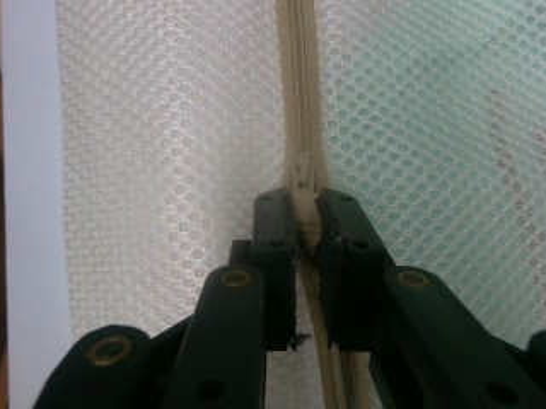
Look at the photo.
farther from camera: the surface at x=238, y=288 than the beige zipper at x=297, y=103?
No.

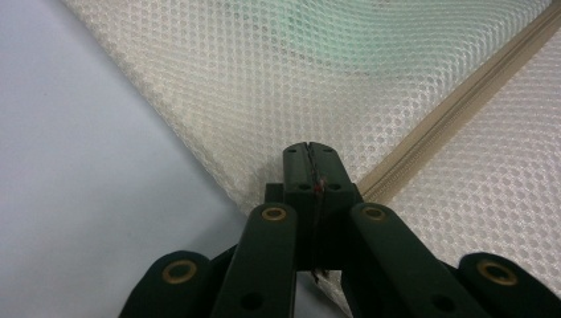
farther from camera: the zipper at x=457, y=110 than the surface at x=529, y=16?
No.

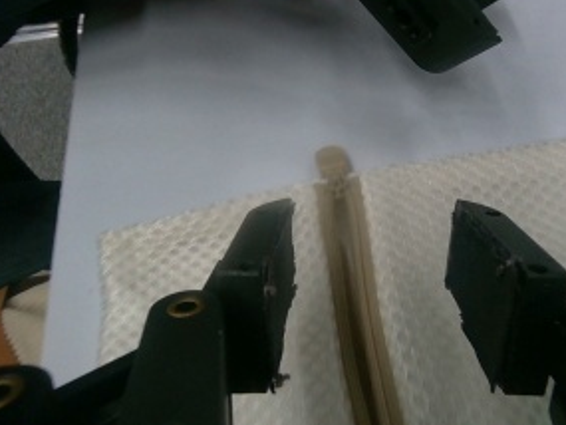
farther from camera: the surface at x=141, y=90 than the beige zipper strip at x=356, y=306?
Yes.

